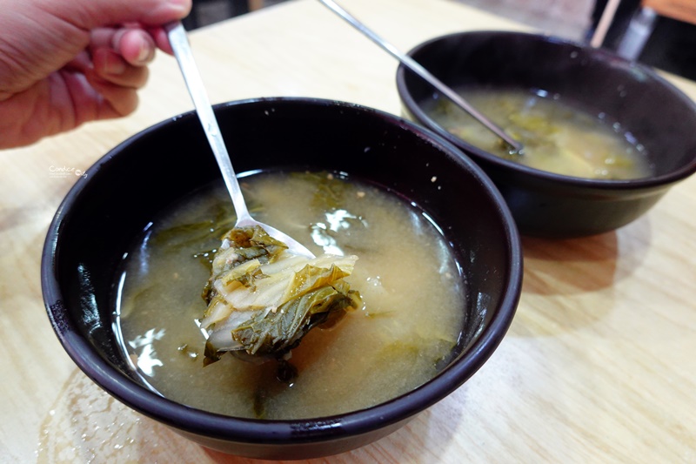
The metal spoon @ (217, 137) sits 27.1 cm from the camera.
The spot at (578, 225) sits 29.0 cm from the camera.
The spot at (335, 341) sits 24.2 cm from the camera.
